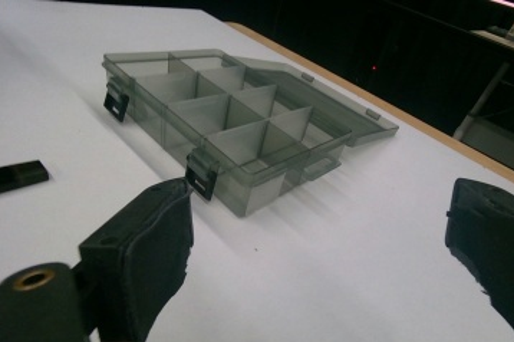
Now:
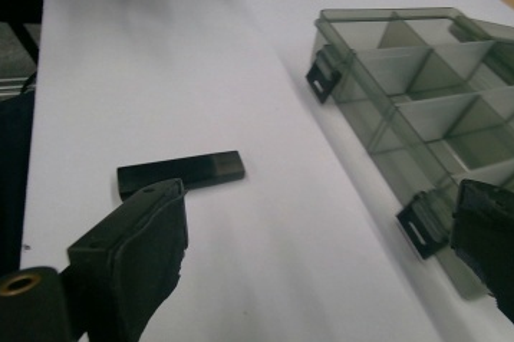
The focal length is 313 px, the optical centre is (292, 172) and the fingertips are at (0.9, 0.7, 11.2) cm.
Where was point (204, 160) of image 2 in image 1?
[4, 171]
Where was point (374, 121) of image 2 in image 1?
[158, 123]
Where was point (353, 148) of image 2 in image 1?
[152, 148]
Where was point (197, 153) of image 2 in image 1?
out of view
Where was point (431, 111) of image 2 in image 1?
[198, 109]
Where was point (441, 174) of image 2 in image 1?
[197, 136]
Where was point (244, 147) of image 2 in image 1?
[48, 159]
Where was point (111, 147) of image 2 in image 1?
out of view
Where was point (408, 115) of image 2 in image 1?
[177, 111]
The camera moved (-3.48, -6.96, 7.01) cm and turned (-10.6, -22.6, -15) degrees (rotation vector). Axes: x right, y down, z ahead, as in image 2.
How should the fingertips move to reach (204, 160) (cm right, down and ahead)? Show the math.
In image 1: (4, 171)
Lens distortion: small
Corrected for the turn = (4, 171) rotated by (10.6, 22.6, 15) degrees = (186, 72)
Shift in y = 72 - 160 = -88 px
Pixels from centre = 72 - 172 = -100 px
Depth = (focal length · move down - pixels from centre · move ahead) / shift = (313 · (-6.96) - (-100) · 7.01) / (-88) = (-2178.48 - (-701)) / (-88) = -1477.48 / (-88) = 16.8 cm
Right of the camera = (x - centre x) · depth / focal length = (204 - 292) · 16.8 / 313 = -4.7 cm
Down from the camera = (y - centre y) · depth / focal length = (160 - 172) · 16.8 / 313 = -0.6 cm
From the fingertips = (right, down, depth) - fingertips = (-4.7, -0.6, 16.8) - (0.9, 0.7, 11.2) = (-5.6, -1.3, 5.6) cm
Is that point where the fingertips would close? no
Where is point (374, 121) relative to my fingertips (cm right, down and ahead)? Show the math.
In image 1: (158, 123)
Lens distortion: small
Corrected for the turn = (158, 123) rotated by (10.6, 22.6, 15) degrees = (308, 50)
Shift in y = 50 - 121 = -71 px
Pixels from centre = 50 - 172 = -122 px
Depth = (focal length · move down - pixels from centre · move ahead) / shift = (313 · (-6.96) - (-122) · 7.01) / (-71) = (-2178.48 - (-855.22)) / (-71) = -1323.26 / (-71) = 18.6 cm
Right of the camera = (x - centre x) · depth / focal length = (374 - 292) · 18.6 / 313 = 4.9 cm
Down from the camera = (y - centre y) · depth / focal length = (121 - 172) · 18.6 / 313 = -3.0 cm
From the fingertips = (right, down, depth) - fingertips = (4.9, -3.0, 18.6) - (0.9, 0.7, 11.2) = (4.0, -3.7, 7.4) cm
Is that point where the fingertips would close? no
